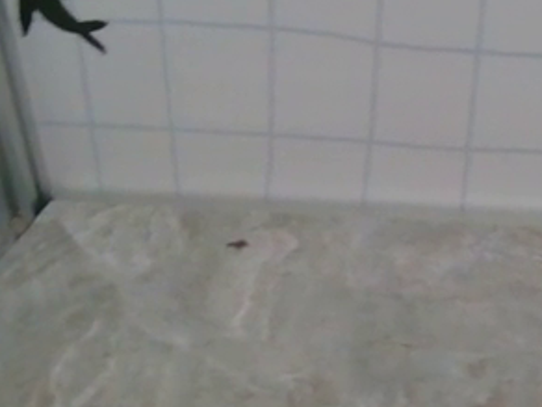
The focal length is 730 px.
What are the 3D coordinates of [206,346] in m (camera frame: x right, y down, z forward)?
(-0.034, 0.078, 0.401)

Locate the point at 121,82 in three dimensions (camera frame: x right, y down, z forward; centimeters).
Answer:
(-10.5, -8.5, 55.0)

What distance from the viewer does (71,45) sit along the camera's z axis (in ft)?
1.781

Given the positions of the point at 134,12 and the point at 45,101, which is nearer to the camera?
the point at 134,12

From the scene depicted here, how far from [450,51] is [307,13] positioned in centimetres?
10.0

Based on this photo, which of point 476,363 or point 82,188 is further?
point 82,188

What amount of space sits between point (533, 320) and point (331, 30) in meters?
0.236

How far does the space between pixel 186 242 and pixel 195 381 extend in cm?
13.5

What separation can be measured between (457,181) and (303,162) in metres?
0.117

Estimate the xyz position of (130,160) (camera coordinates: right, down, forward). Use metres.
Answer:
(-0.105, -0.031, 0.581)

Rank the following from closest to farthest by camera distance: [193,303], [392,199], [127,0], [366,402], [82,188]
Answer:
[366,402] < [193,303] < [127,0] < [392,199] < [82,188]

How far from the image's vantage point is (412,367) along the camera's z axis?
376 mm

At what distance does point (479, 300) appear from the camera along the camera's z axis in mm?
422

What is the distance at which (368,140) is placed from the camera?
0.537 meters

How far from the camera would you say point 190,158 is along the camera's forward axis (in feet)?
1.873

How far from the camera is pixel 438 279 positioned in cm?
44.2

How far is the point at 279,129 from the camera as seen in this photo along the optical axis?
1.789 feet

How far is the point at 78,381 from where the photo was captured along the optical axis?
0.382 metres

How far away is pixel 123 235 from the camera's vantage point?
0.507 m

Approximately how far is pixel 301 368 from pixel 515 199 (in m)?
0.248

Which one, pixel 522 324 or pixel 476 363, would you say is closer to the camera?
pixel 476 363

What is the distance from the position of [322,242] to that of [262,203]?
0.305ft

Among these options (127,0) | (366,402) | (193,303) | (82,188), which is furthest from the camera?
(82,188)
